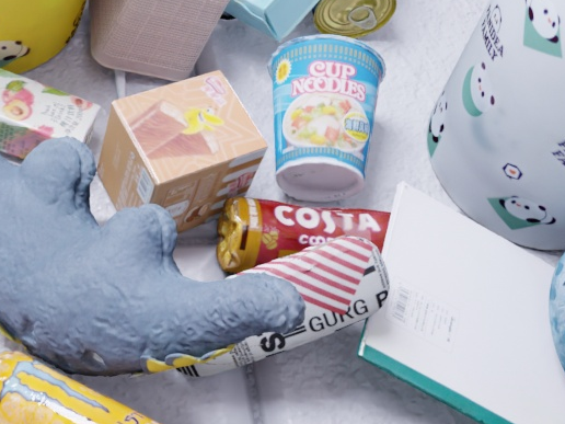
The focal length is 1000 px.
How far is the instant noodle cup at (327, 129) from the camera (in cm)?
81.4
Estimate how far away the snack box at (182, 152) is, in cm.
76.0
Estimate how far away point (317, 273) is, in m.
0.669
